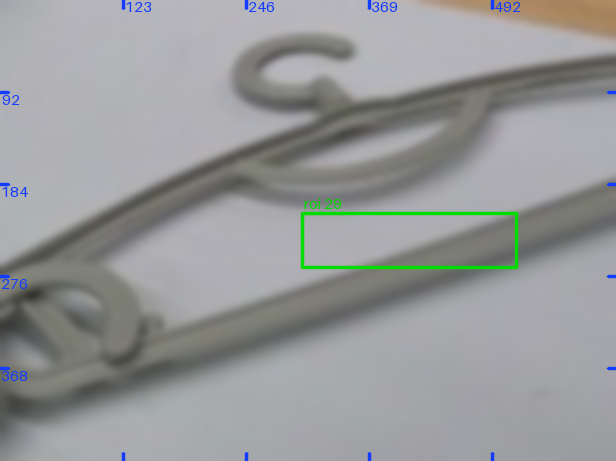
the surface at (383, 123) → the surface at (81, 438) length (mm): 187
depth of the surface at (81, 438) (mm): 276
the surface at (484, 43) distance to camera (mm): 440
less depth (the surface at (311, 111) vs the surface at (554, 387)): surface at (554, 387)
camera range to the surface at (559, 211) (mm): 331
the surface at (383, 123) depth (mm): 390
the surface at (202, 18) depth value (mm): 487
